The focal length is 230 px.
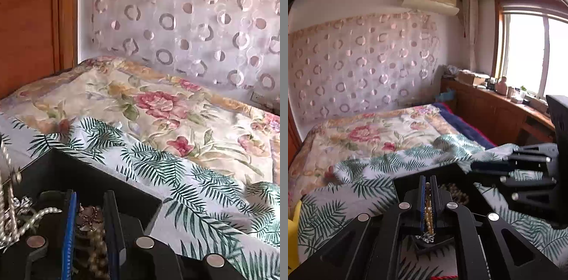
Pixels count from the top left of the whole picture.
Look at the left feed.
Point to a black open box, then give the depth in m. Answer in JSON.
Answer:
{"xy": [125, 192], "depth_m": 0.202}

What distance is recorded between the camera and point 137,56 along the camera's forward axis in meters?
2.028

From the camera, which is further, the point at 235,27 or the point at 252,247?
the point at 235,27

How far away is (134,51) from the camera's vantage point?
6.623 feet

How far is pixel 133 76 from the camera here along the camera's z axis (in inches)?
49.52

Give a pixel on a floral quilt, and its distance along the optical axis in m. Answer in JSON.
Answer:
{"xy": [167, 107], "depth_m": 1.046}

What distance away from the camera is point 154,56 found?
1.974m

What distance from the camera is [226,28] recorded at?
1.608 m

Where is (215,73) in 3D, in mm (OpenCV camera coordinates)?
(665, -556, 1848)

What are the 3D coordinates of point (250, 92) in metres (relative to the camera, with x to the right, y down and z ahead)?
(0.979, -0.399, 1.796)

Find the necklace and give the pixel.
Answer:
[2, 188]

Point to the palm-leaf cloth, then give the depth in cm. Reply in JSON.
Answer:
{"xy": [221, 226], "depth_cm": 24.2}

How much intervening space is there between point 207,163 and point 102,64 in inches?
33.41

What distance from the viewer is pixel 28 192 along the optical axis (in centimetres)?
20.6

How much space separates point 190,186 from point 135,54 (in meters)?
1.674

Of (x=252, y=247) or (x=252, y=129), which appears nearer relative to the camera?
(x=252, y=247)

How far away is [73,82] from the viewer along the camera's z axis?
103.2 centimetres

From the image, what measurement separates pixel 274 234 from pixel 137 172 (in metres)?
0.438

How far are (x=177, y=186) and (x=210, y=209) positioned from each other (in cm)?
11.4

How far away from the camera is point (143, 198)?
19.4cm

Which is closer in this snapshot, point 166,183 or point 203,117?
point 166,183
